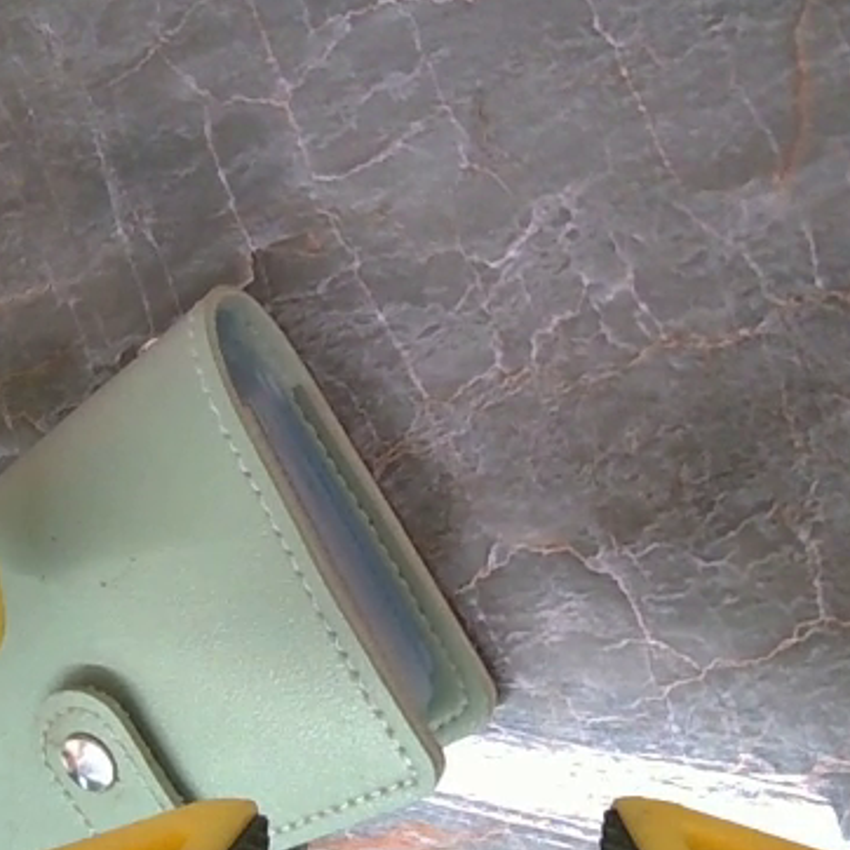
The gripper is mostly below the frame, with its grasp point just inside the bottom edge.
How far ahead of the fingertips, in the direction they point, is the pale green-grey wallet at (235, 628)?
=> Something like 37 millimetres.
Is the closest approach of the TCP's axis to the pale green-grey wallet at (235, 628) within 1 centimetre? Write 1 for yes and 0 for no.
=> 0
